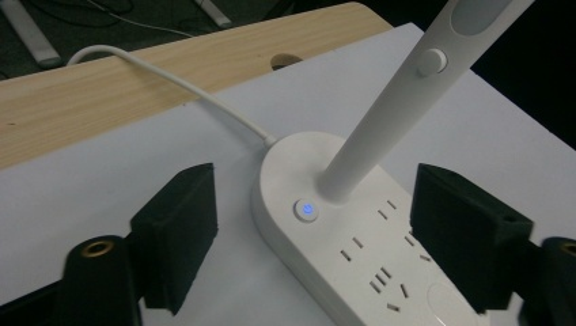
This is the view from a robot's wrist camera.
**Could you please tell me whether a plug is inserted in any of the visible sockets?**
No, none of the visible sockets has a plug in it.

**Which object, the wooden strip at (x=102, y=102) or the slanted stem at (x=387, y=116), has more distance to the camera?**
wooden strip

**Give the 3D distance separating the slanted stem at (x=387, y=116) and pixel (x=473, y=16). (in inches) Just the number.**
1.9

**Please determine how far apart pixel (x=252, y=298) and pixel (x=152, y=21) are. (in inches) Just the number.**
59.9

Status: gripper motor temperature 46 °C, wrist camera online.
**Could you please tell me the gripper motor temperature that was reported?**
The reported gripper motor temperature is 46 °C.

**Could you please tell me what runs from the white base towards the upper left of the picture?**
It is a white cable.

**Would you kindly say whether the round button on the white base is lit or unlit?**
The button is lit.

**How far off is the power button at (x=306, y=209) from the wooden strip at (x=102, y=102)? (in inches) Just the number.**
7.7

